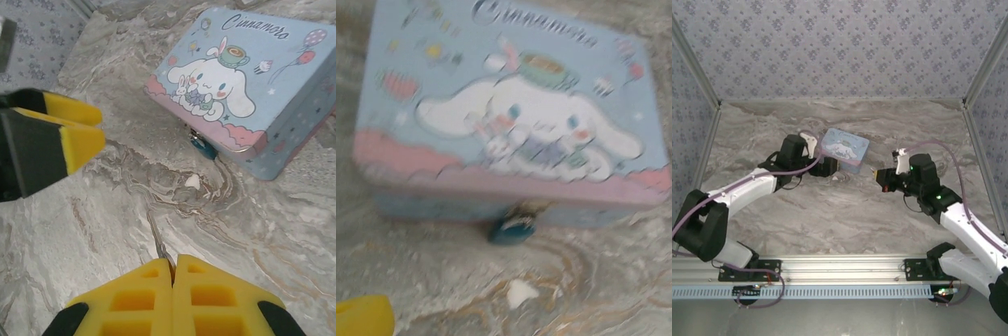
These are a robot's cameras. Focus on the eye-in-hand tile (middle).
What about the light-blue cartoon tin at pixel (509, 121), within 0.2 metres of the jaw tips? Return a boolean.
True
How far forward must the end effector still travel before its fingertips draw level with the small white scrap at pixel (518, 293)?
0.095 metres from the fingertips.
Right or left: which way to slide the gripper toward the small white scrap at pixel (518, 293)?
Left, judging by the image.
